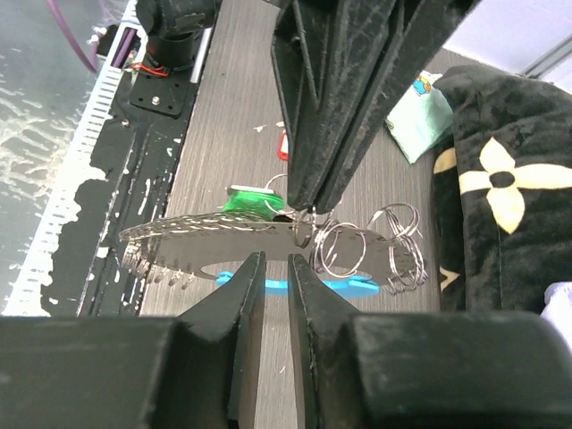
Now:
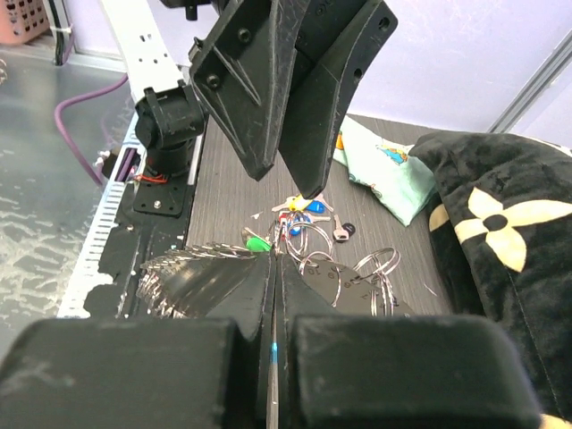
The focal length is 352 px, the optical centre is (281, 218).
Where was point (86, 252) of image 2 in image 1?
[77, 142]
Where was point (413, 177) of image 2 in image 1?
[431, 112]
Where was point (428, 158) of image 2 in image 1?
[452, 95]
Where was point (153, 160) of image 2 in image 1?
[154, 48]
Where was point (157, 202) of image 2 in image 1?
[156, 98]
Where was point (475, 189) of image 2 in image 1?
[492, 140]
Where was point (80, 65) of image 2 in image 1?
out of view
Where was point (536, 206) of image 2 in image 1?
[549, 170]
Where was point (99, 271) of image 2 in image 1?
[91, 164]
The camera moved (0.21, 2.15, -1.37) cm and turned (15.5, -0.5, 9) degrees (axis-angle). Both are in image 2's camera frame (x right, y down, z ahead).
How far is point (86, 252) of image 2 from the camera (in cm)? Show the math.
Same point in image 1: (77, 142)
Lens distortion: small
With the camera's turn undone = (77, 142) rotated by (-15.5, 0.5, -9) degrees = (81, 270)
Shift in y = 270 - 252 = 18 px
Pixels from centre = 270 - 218 = 52 px
Depth = (focal length × move down - pixels from centre × move ahead) / shift = (352 × 2.15 - 52 × (-1.37)) / 18 = (756.8 - (-71.24)) / 18 = 828.04 / 18 = 46.0 cm
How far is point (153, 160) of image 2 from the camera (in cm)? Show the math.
Same point in image 1: (154, 48)
Lens distortion: small
With the camera's turn undone = (154, 48) rotated by (-15.5, 0.5, -9) degrees = (151, 173)
Shift in y = 173 - 160 = 13 px
Pixels from centre = 173 - 218 = -45 px
Depth = (focal length × move down - pixels from centre × move ahead) / shift = (352 × 2.15 - (-45) × (-1.37)) / 13 = (756.8 - 61.65) / 13 = 695.15 / 13 = 53.5 cm
